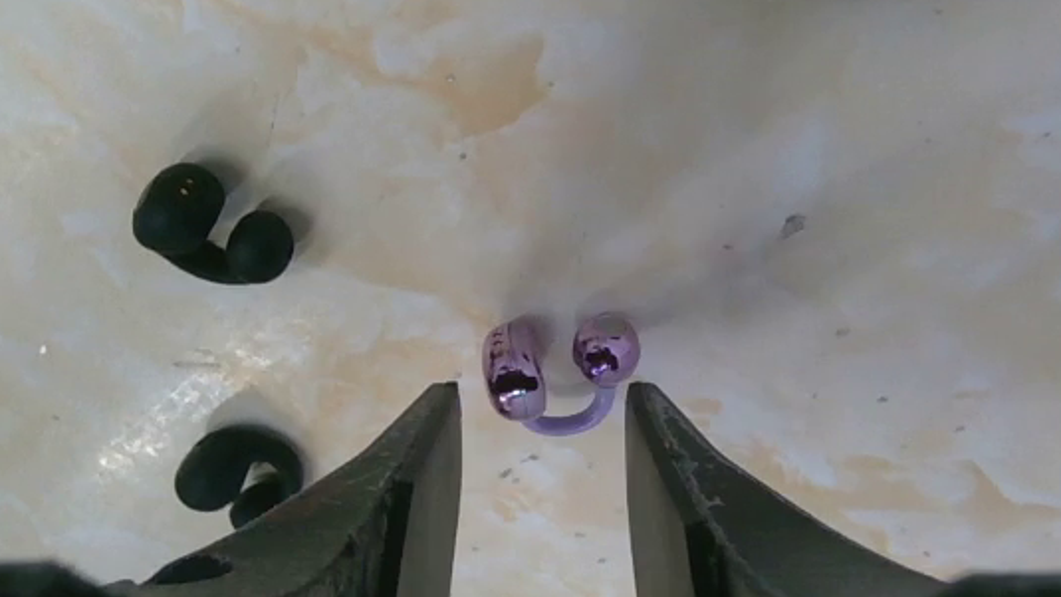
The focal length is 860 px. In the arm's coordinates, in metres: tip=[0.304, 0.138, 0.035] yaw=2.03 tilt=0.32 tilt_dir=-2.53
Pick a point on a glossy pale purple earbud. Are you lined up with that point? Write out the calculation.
Glossy pale purple earbud: pixel (605, 342)
Going straight down, the gripper lands at: (550, 336)
Offset right in the picture ≈ 0.010 m
Offset up in the picture ≈ 0.000 m
Picture right, in the arm's axes = (cos(yaw), sin(yaw)) = (cos(2.03), sin(2.03)) = (-0.443, 0.896)
Picture up, in the arm's axes = (-sin(yaw), cos(yaw)) = (-0.896, -0.443)
Move = offset right × picture right + offset up × picture up = 0.010 × (-0.443, 0.896) + 0.000 × (-0.896, -0.443) = (-0.004, 0.009) m
Goal = tip + move = (0.304, 0.138) + (-0.004, 0.009) = (0.300, 0.147) m
Distance to move = √((-0.004)² + 0.009²) = 0.010 m
Lined up (within 0.02 m)? 0.010 < 0.02, so yes
